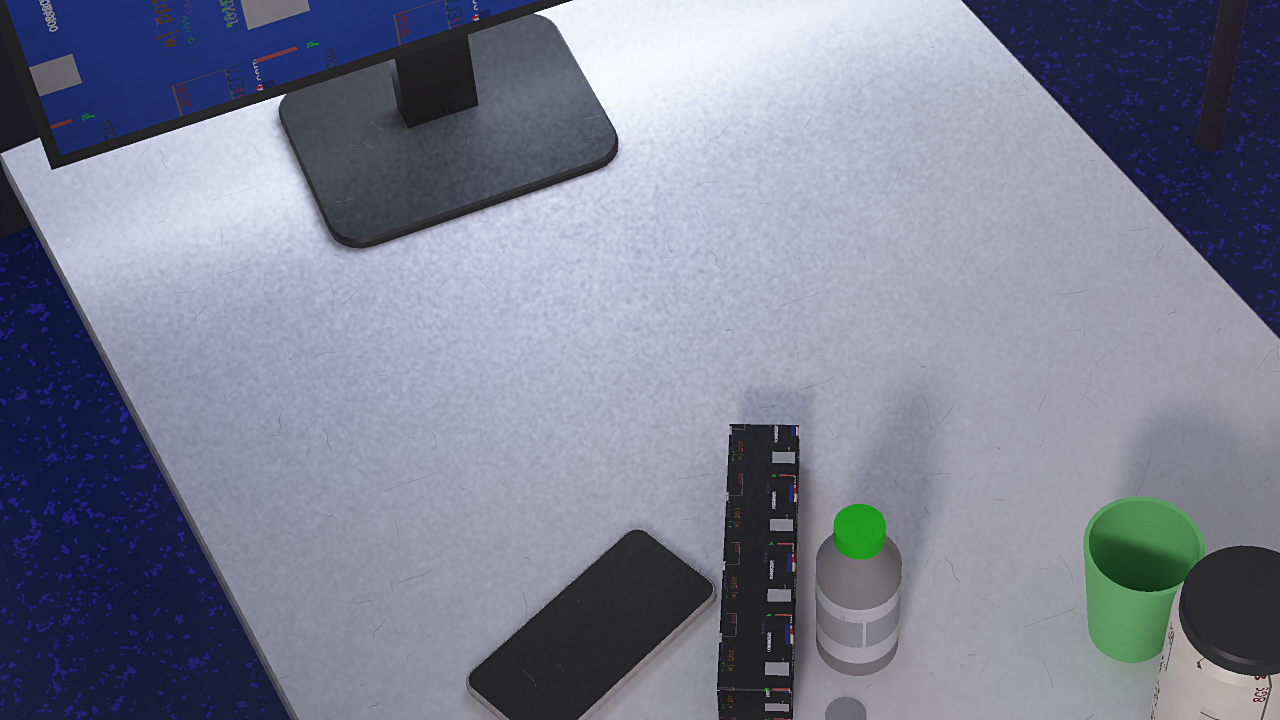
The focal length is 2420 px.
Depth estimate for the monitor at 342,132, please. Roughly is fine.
6 ft.

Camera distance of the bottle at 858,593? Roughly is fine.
5 ft.

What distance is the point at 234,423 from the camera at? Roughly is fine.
5 ft.

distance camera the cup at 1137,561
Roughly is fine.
5 ft.

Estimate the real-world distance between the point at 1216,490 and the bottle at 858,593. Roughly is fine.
1 ft.

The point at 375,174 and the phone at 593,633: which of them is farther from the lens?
The point at 375,174.

